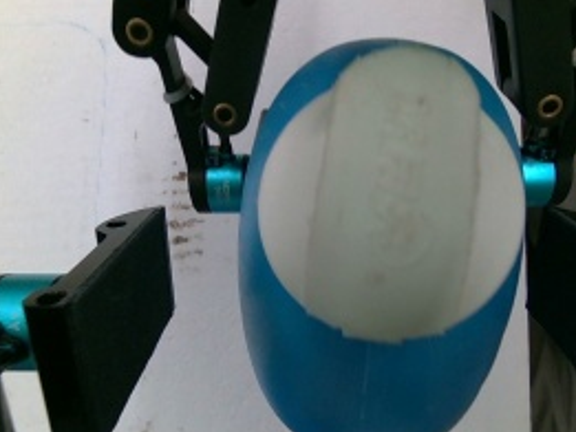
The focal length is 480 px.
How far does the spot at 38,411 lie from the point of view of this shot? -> 334 mm.
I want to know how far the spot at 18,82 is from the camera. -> 366 mm.
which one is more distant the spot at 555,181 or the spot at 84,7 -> The spot at 84,7.
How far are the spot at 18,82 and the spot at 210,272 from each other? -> 204 mm.
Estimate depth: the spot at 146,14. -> 104 mm.
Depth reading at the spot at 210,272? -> 337 mm.
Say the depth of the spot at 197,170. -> 123 mm.
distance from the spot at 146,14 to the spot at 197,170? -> 38 mm.
